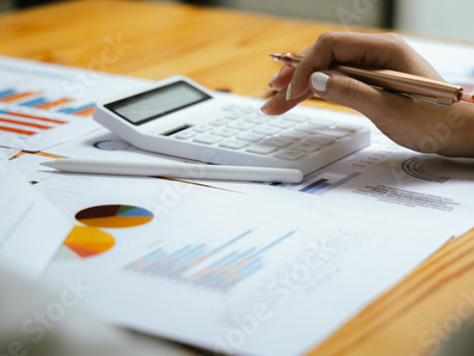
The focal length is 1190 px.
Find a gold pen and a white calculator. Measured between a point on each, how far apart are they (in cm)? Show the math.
Gold pen: at (395, 81), depth ~ 71.5 cm
White calculator: at (225, 128), depth ~ 74.6 cm
Difference in the image plane ~ 10.6 cm
Depth difference = 74.6 - 71.5 = 3.1 cm
Total distance = sqrt(difference in the image plane**2 + depth difference**2) = sqrt(10.6**2 + 3.1**2) = 11.0 cm
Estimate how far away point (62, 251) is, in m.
0.604
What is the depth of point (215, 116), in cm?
77.1
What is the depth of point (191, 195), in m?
0.670
